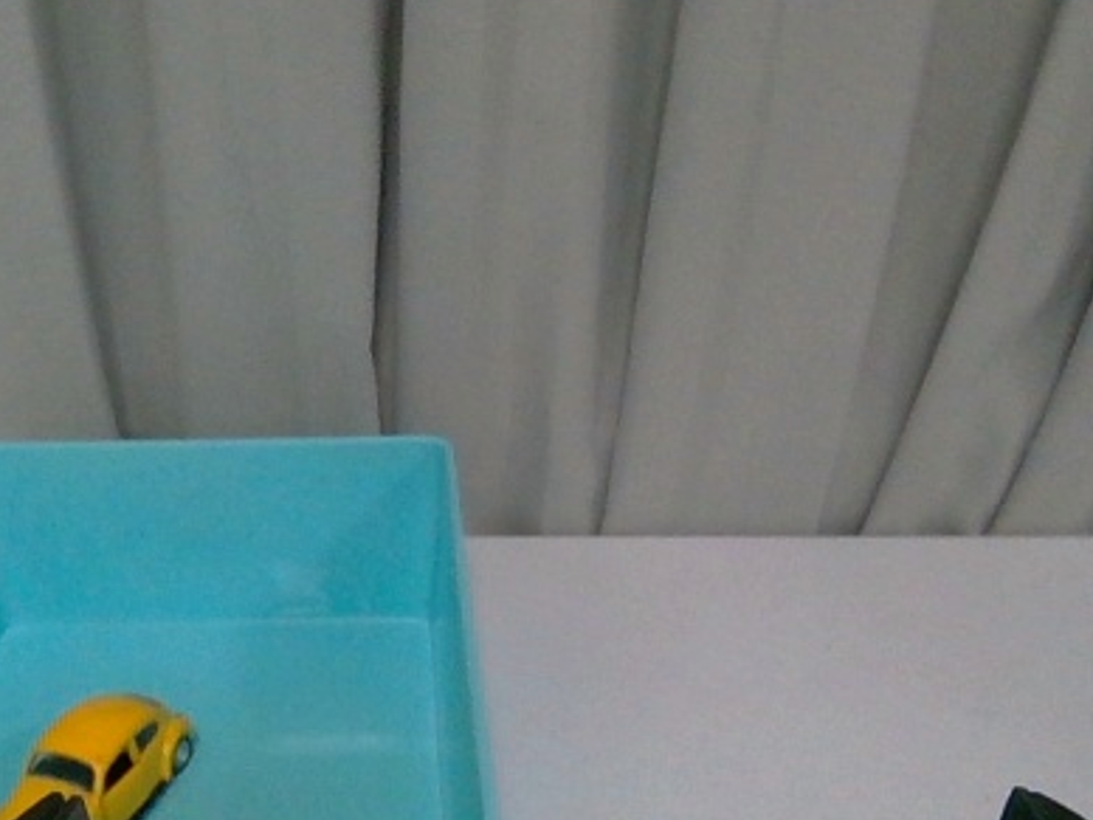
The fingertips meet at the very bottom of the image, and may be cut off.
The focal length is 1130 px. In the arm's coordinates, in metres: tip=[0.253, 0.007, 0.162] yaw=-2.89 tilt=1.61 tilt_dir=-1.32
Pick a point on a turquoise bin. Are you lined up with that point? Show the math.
Turquoise bin: pixel (480, 807)
Spot straight below the gripper: below the image
Offset right in the image ≈ 0.010 m
Offset up in the image ≈ 0.167 m
Image right, in the arm's axes = (cos(yaw), sin(yaw)) = (cos(-2.89), sin(-2.89)) = (-0.969, -0.249)
Image up, in the arm's axes = (-sin(yaw), cos(yaw)) = (0.249, -0.969)
Move = offset right * image right + offset up * image up = 0.010 * (-0.969, -0.249) + 0.167 * (0.249, -0.969) = (0.032, -0.164) m
Goal = tip + move = (0.253, 0.007) + (0.032, -0.164) = (0.285, -0.157) m
Length of the move = sqrt(0.032^2 + (-0.164)^2) = 0.167 m
Lined up (within 0.02 m)? 0.167 >= 0.02, so no
